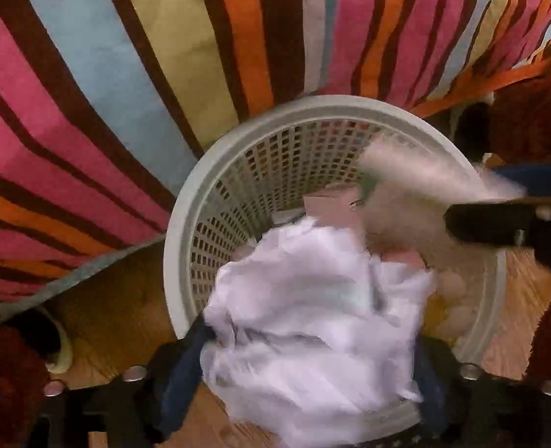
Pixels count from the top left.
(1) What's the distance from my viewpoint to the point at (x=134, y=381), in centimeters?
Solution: 7.2
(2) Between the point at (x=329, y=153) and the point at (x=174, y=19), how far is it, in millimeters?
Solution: 168
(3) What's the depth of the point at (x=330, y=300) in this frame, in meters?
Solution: 0.099
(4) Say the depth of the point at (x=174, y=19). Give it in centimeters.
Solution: 10.3
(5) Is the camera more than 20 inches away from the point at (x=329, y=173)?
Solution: No.
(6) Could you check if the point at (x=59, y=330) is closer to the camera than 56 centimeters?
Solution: Yes.
